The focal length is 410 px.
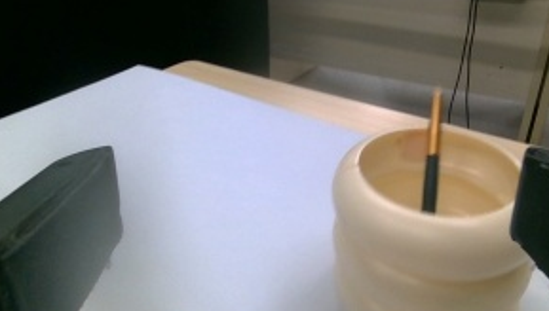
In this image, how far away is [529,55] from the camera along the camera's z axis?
1.28m

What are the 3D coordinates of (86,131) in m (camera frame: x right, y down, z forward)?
(-0.218, -0.028, 0.479)

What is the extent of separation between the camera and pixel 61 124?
0.50 m

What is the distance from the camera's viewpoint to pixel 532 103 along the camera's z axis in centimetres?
134.6

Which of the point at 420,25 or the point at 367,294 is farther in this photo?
the point at 420,25

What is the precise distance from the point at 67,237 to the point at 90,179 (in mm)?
12

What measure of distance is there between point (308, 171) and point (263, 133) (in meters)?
0.09

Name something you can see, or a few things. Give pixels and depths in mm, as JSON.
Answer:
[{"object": "thin brush handle", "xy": [430, 154], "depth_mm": 230}, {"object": "cream ribbed holder", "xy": [430, 243], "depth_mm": 177}]

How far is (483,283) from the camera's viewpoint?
18.8 centimetres

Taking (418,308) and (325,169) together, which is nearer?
(418,308)

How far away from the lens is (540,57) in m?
1.27

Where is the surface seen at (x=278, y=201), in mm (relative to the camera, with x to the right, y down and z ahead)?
(3, 39, 350)

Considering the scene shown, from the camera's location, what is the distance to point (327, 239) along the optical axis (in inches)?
12.14

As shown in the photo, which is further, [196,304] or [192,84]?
[192,84]

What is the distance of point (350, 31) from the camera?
159.2 centimetres

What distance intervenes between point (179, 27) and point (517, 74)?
112.9 cm

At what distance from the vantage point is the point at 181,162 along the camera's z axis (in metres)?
0.41

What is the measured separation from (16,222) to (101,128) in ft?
1.50
